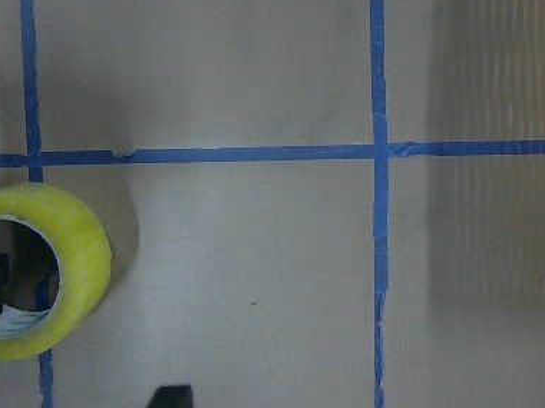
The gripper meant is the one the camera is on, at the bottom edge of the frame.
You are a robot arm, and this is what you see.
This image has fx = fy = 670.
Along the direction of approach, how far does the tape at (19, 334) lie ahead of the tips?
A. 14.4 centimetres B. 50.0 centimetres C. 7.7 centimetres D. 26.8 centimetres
D. 26.8 centimetres
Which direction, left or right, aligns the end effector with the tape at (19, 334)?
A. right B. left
B. left
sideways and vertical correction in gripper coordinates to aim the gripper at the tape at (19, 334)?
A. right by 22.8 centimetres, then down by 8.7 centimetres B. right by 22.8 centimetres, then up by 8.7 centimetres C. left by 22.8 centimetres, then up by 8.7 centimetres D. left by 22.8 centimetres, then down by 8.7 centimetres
D. left by 22.8 centimetres, then down by 8.7 centimetres
